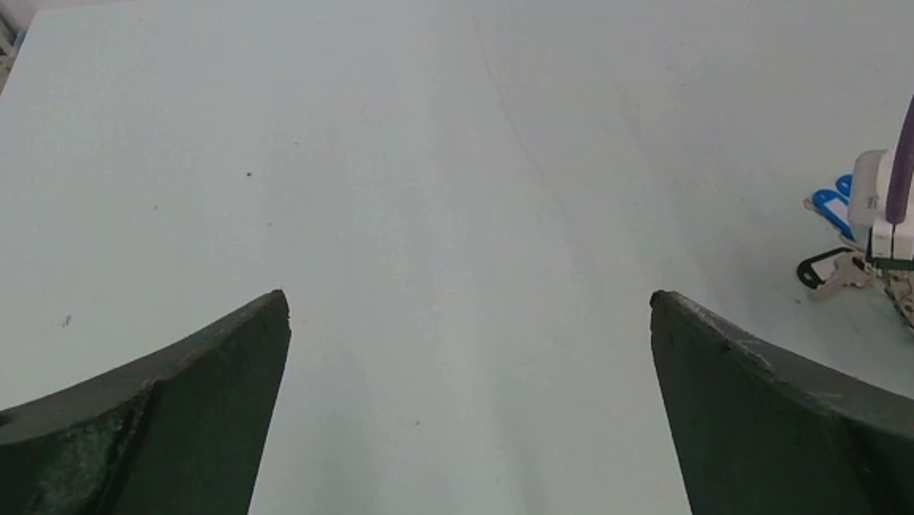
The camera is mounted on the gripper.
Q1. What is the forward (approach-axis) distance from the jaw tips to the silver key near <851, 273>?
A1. Around 0.157 metres

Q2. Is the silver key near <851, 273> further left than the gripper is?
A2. No

